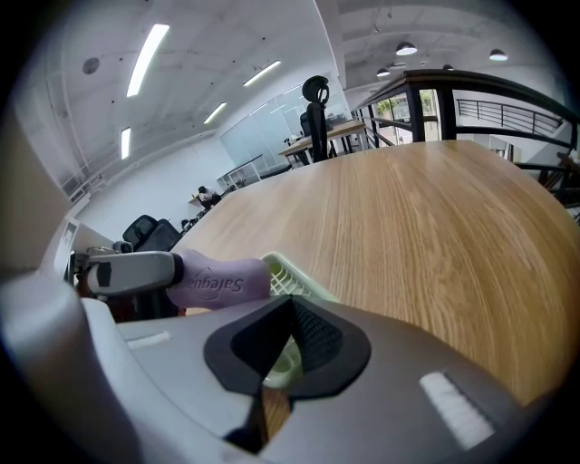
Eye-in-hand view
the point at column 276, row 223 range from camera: 276 millimeters
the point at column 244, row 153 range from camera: 4972 millimeters
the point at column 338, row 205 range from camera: 237 millimeters
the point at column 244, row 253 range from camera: 243 millimeters
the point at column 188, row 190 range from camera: 4203 millimeters
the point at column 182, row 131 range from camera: 3518 millimeters
